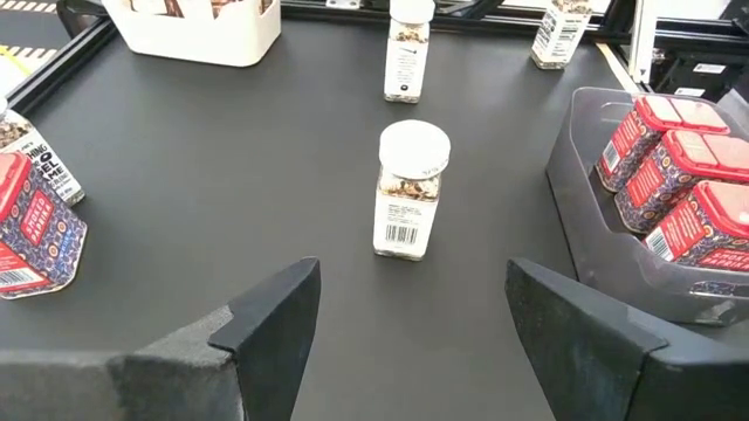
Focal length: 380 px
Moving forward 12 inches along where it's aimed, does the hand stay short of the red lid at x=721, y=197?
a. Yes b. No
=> b
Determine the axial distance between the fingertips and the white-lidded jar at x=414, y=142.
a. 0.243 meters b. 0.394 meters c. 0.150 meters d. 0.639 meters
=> c
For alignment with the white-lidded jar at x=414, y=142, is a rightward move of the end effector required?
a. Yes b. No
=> a
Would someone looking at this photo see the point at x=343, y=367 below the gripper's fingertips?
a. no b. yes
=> b
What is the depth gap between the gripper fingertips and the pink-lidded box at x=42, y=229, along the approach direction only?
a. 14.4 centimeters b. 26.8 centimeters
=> a
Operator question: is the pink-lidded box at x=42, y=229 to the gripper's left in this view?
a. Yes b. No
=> a
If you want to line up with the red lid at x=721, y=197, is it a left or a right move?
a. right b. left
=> a
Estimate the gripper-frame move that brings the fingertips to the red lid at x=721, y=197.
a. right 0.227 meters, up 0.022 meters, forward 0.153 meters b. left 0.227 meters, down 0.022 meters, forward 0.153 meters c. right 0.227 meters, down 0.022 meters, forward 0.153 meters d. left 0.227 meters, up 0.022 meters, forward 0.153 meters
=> c
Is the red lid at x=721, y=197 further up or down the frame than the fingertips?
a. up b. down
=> a
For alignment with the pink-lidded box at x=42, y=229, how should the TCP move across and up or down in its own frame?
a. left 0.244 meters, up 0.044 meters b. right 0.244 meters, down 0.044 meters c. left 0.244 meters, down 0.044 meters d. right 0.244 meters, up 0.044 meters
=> c
